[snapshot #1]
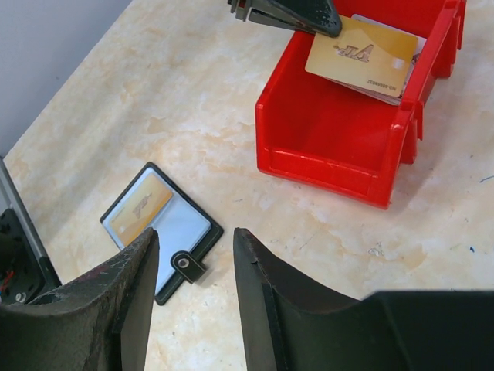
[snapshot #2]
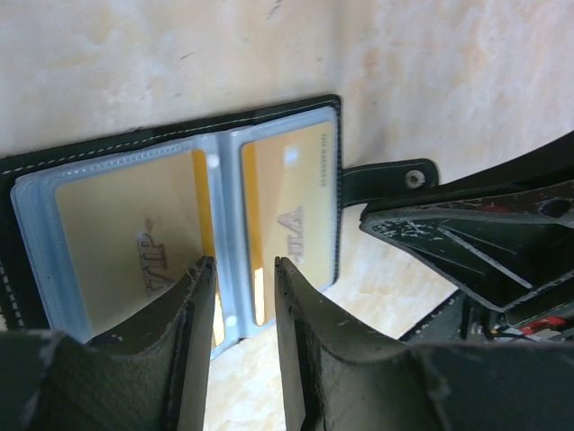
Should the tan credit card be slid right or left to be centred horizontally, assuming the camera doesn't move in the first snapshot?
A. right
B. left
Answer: B
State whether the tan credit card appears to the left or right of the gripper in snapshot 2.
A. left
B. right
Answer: A
